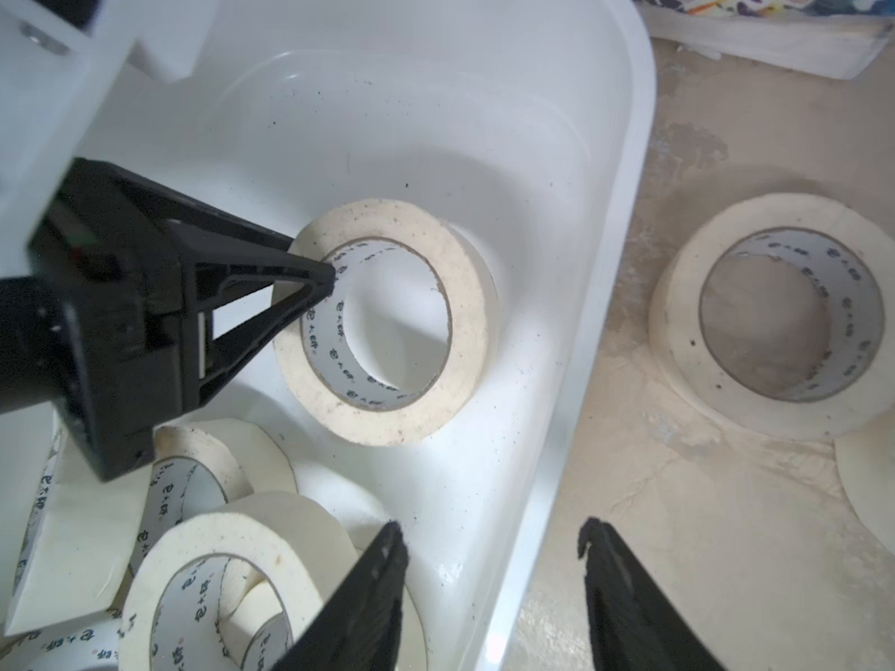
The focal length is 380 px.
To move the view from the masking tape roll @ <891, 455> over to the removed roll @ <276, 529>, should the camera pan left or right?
left
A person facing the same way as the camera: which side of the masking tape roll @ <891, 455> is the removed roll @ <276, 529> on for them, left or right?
left
